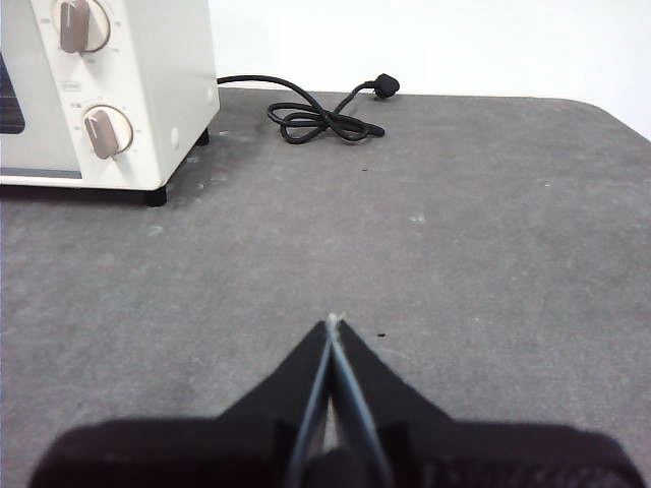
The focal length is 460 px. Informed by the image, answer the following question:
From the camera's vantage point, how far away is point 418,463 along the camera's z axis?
5.2cm

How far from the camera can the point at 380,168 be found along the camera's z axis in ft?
1.640

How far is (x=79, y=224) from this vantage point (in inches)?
15.01

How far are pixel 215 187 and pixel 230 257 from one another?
4.70 inches

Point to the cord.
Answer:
(320,116)

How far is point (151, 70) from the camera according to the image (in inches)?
13.66

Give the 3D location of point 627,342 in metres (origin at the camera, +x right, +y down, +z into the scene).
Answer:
(0.189, 0.064, 0.296)

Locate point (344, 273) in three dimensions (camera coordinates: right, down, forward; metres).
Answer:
(0.008, 0.024, 0.342)

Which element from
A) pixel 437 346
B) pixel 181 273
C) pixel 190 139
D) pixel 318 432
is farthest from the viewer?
pixel 190 139

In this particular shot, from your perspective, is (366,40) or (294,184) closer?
(294,184)

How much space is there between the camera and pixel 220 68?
2.349 ft

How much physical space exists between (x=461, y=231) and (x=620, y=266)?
0.407 ft

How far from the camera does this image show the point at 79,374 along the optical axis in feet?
0.840

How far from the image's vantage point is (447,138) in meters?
0.579

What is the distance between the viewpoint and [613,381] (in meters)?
0.268

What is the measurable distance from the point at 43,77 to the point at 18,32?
0.105 ft

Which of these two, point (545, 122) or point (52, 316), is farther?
point (545, 122)

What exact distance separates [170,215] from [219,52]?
40.4 centimetres
